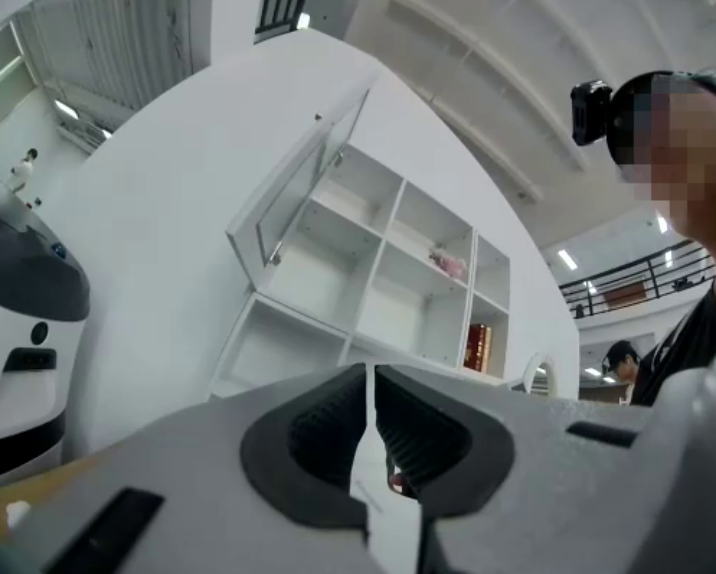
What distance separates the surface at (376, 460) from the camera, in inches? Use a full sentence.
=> The range from the camera to the surface at (376, 460) is 29.0 inches.
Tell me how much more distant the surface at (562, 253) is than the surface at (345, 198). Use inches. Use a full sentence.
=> Along the optical axis, the surface at (562, 253) is offset behind the surface at (345, 198) by 122.7 inches.
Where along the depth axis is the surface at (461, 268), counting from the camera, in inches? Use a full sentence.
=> The camera is separated from the surface at (461, 268) by 29.7 inches.
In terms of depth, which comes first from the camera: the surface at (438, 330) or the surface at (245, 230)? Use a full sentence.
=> From the camera's viewpoint, the closer of the surface at (438, 330) and the surface at (245, 230) is the surface at (245, 230).
